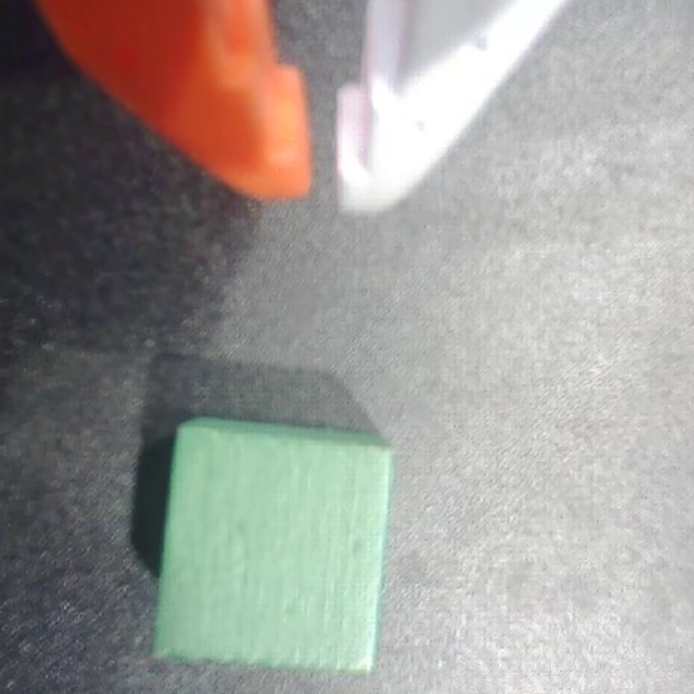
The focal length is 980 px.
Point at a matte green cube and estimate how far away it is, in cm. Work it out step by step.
Pixel: (276, 526)
Edge pixels: (166, 536), (384, 555)
Size in pixels = √((384 − 166)² + (555 − 536)²) = 219 px
True size ≈ 2.6 cm
Distance = focal length × true size ÷ size in pixels = 980 × 2.6 ÷ 219 = 11.6 cm
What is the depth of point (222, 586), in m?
0.114
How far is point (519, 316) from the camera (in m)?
0.133
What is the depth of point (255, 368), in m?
0.131
